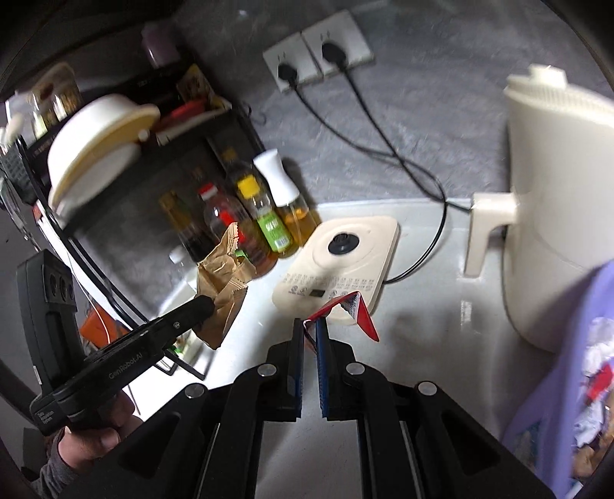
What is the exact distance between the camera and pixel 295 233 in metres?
0.486

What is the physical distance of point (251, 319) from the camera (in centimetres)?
40.6

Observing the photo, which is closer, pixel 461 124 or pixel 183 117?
pixel 461 124

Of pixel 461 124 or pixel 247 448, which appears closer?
pixel 247 448

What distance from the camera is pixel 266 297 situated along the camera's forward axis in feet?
1.432

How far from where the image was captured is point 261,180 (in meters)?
0.429

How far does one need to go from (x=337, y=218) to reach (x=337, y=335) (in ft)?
0.835

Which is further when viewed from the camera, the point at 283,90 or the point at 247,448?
the point at 283,90

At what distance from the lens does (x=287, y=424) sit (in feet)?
0.773

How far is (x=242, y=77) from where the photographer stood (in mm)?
341

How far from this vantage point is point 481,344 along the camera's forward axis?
205 millimetres

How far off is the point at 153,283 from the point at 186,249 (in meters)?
0.117

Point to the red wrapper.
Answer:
[357,313]

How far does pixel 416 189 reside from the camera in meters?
0.360

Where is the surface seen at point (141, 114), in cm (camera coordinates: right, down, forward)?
(-22.5, -20.2, 21.2)

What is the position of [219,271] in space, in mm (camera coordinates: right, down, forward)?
(-76, 8, 195)

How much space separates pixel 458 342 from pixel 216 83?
623 mm

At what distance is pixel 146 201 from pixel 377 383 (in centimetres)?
54.9
